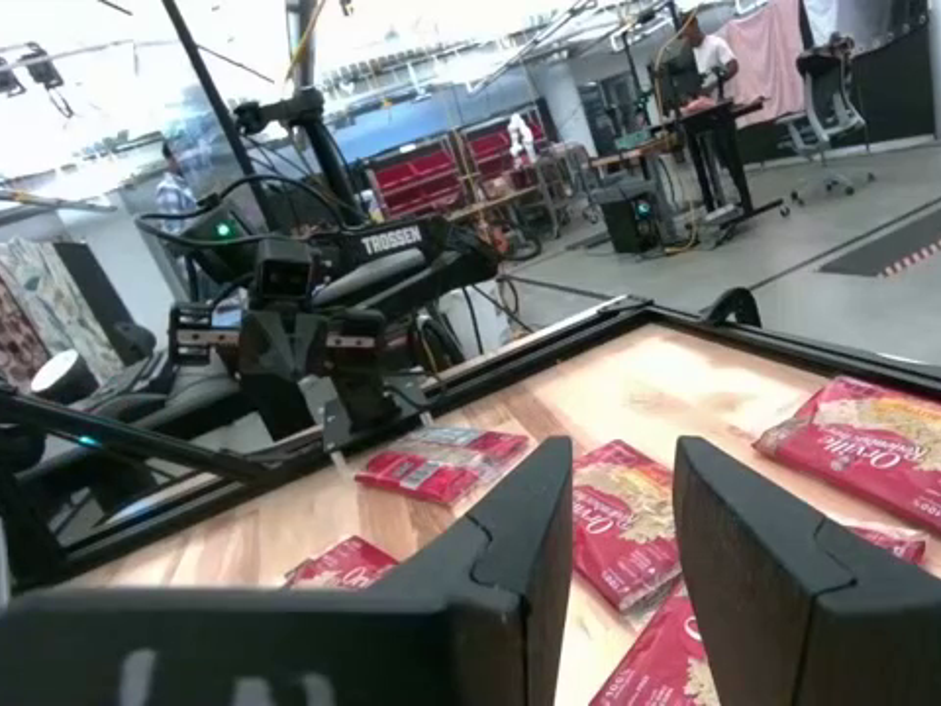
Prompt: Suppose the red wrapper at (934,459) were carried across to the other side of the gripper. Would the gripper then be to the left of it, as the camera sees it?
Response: No.

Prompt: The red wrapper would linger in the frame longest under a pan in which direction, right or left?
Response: Right.

